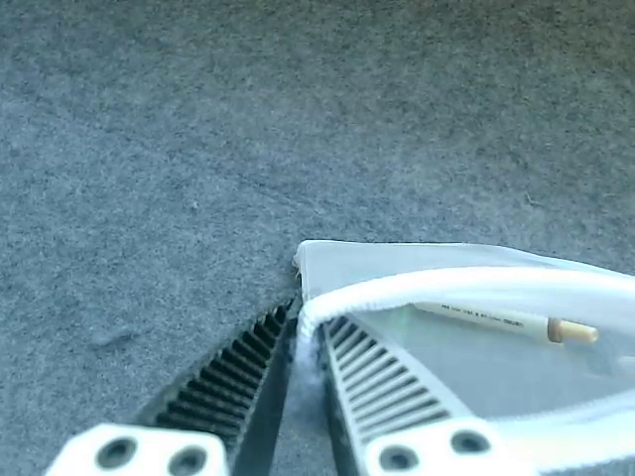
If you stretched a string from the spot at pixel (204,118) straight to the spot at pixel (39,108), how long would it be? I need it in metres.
0.134 m
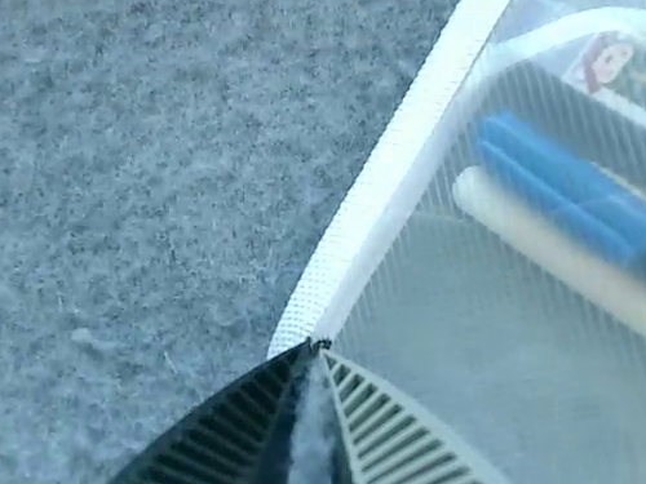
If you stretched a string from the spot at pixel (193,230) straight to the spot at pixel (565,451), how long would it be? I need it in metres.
0.104 m
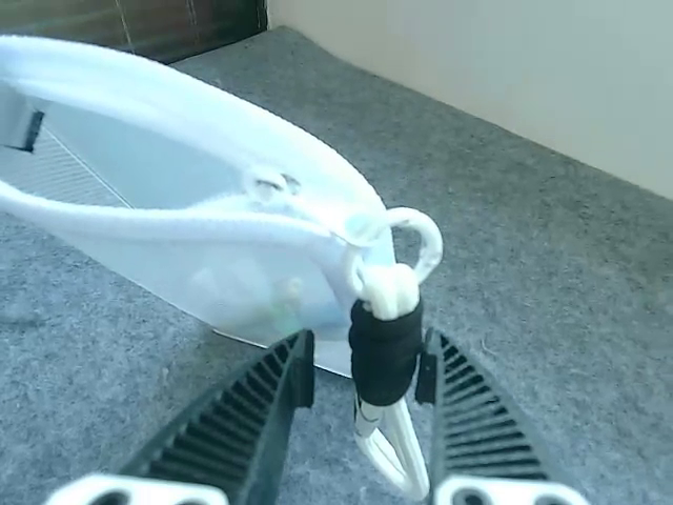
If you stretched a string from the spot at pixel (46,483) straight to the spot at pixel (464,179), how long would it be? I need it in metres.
0.367 m
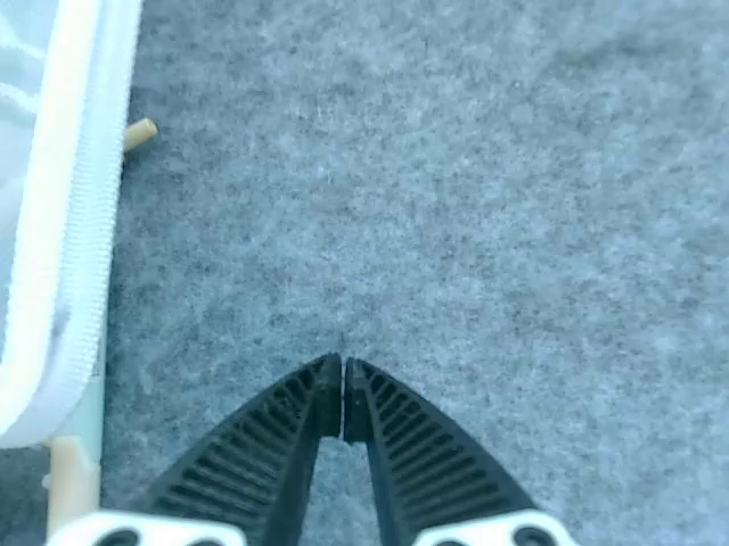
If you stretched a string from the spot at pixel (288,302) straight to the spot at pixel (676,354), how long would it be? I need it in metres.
0.102 m
